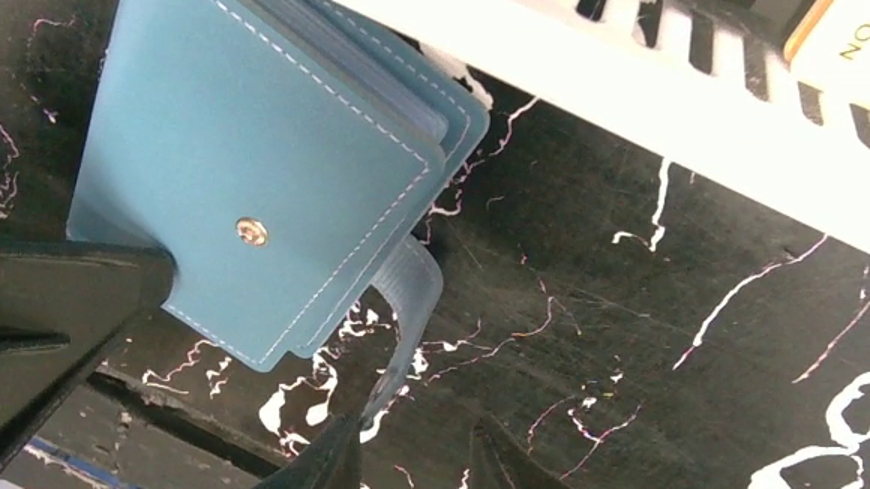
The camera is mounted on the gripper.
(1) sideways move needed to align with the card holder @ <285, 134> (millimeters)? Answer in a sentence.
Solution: Relative to the jaws, the side-to-side position of the card holder @ <285, 134> is 26 millimeters to the left.
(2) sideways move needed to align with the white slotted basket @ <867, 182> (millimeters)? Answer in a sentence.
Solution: Relative to the jaws, the side-to-side position of the white slotted basket @ <867, 182> is 66 millimeters to the right.
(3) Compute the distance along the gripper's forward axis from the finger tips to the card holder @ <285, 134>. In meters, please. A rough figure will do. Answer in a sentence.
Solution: To be level with the card holder @ <285, 134>, the gripper must still advance 0.04 meters.
